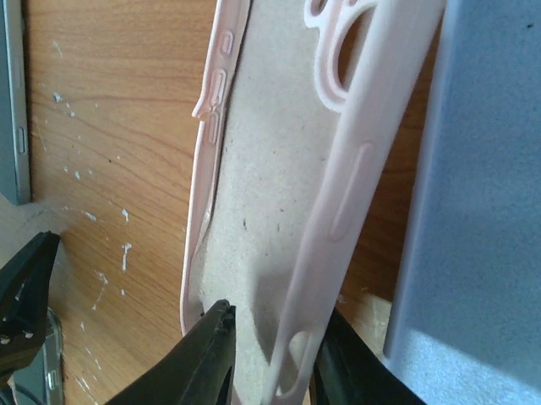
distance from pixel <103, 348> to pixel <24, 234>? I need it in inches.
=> around 4.3 inches
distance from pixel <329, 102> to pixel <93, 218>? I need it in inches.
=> around 6.2 inches
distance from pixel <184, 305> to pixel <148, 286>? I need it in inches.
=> around 1.4 inches
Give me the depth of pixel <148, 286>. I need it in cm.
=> around 17.0 centimeters
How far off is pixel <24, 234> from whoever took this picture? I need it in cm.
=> around 24.7 centimeters
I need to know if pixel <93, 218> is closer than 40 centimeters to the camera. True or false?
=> true
